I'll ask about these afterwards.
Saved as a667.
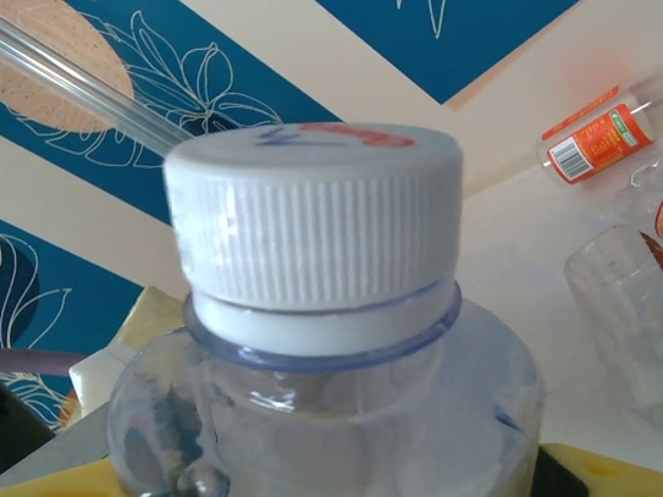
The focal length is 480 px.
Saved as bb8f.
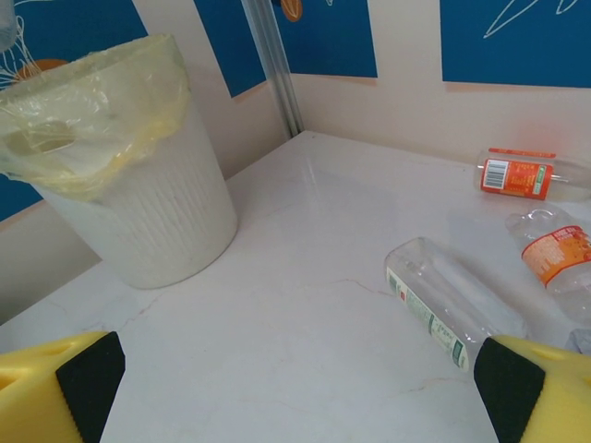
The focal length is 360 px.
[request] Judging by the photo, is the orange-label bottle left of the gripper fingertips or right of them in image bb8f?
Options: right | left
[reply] right
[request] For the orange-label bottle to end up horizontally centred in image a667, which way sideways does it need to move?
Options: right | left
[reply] left
